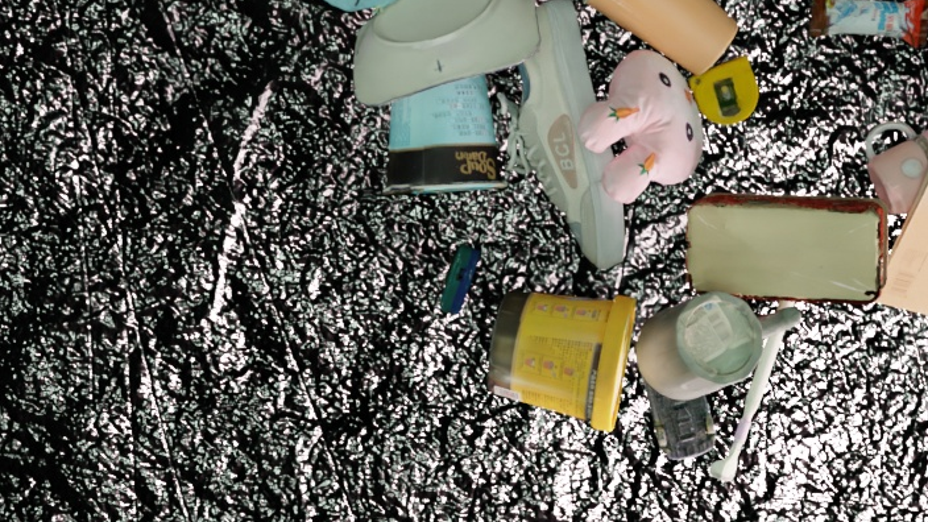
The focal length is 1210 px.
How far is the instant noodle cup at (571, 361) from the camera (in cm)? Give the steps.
Edges: (489, 361), (626, 361)
Real size ≈ 12.1 cm
Size in pixels = 626 - 489 = 137 px
Depth = focal length · real size / size in pixels = 1210 · 12.1 / 137 = 106.9 cm
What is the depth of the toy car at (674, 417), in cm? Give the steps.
Edges: (644, 380), (710, 450)
Real size ≈ 8.9 cm
Size in pixels = √((710 - 644)² + (450 - 380)²) = 96 px
Depth = focal length · real size / size in pixels = 1210 · 8.9 / 96 = 112.2 cm
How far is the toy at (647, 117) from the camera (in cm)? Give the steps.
Edges: (623, 57), (682, 181)
Real size ≈ 11.8 cm
Size in pixels = √((682 - 623)² + (181 - 57)²) = 137 px
Depth = focal length · real size / size in pixels = 1210 · 11.8 / 137 = 104.2 cm
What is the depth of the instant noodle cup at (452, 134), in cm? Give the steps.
Edges: (389, 136), (497, 136)
Real size ≈ 9.5 cm
Size in pixels = 497 - 389 = 108 px
Depth = focal length · real size / size in pixels = 1210 · 9.5 / 108 = 106.4 cm
